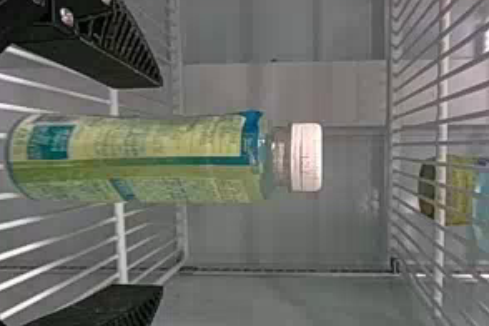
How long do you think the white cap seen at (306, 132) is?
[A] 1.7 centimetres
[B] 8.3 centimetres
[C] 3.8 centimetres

[C] 3.8 centimetres

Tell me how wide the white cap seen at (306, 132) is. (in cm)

1.7 centimetres

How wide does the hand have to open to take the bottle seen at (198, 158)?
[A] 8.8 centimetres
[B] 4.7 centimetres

[B] 4.7 centimetres

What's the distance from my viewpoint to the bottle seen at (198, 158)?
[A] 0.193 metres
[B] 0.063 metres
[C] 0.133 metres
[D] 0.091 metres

[A] 0.193 metres

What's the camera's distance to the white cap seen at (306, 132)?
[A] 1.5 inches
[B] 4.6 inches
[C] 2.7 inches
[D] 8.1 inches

[D] 8.1 inches

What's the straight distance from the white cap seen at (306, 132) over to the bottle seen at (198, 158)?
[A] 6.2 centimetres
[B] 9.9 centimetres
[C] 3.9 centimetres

[A] 6.2 centimetres

